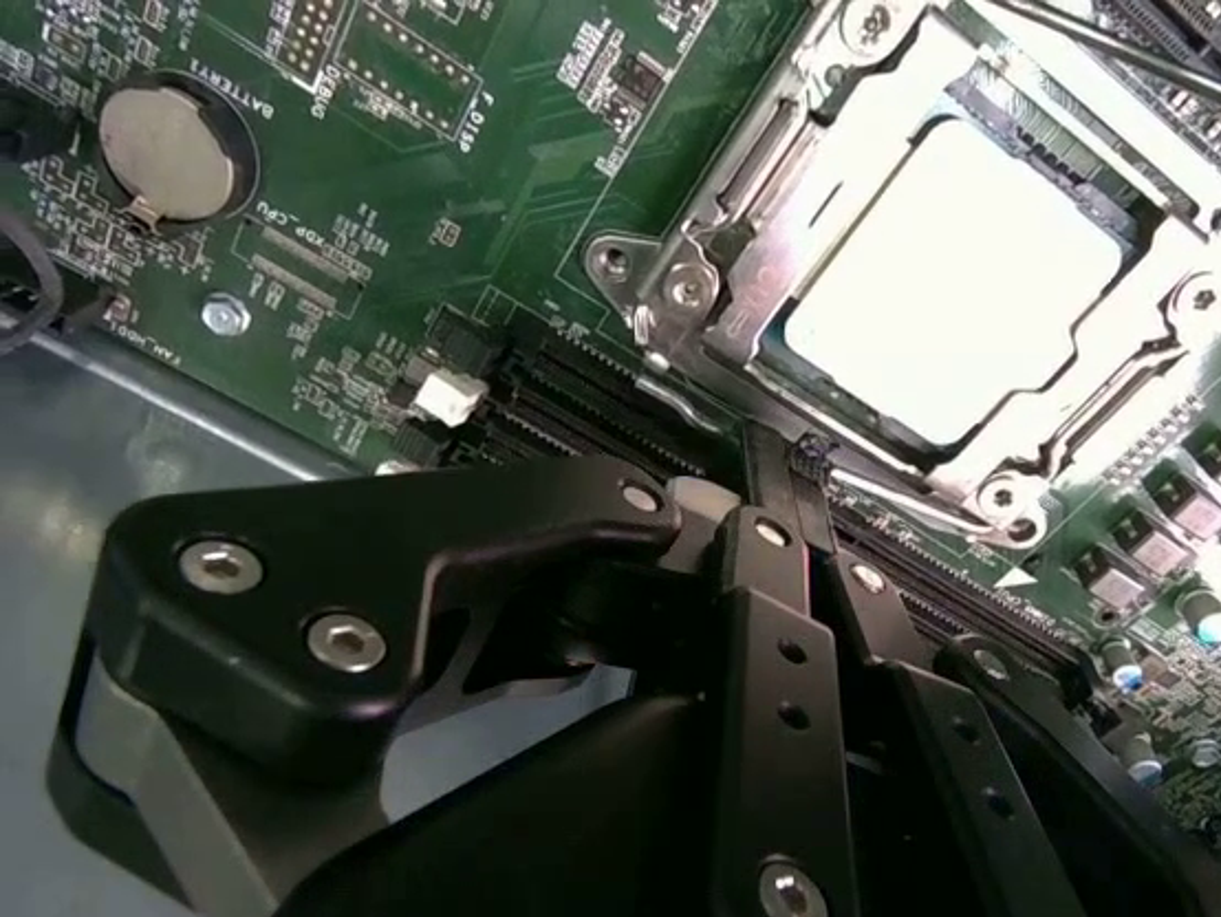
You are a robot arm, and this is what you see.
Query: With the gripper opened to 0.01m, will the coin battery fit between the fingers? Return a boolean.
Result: false
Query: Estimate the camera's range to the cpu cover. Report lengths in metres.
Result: 0.135
